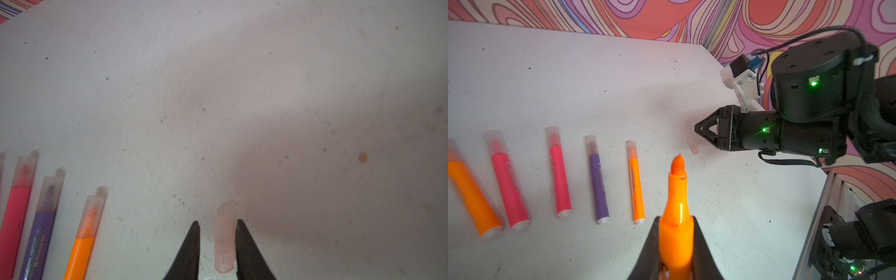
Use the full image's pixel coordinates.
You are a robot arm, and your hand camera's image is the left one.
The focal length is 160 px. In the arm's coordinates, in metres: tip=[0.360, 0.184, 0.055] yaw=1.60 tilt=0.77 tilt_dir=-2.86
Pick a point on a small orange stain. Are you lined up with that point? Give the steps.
Small orange stain: pixel (362, 157)
Spot straight below the gripper: (230, 215)
Error right in the picture ≈ 0.111 m
Error up in the picture ≈ 0.046 m
Picture right, in the arm's axes = (cos(yaw), sin(yaw)) = (cos(1.60), sin(1.60)) = (-0.029, 1.000)
Picture up, in the arm's axes = (-sin(yaw), cos(yaw)) = (-1.000, -0.029)
Move = error right × picture right + error up × picture up = 0.111 × (-0.029, 1.000) + 0.046 × (-1.000, -0.029) = (-0.049, 0.110) m
Target = tip + move = (0.360, 0.184) + (-0.049, 0.110) = (0.311, 0.294) m
Length of the move = √((-0.049)² + 0.110²) = 0.120 m
Lined up (within 0.02 m)? 0.120 ≥ 0.02, so no
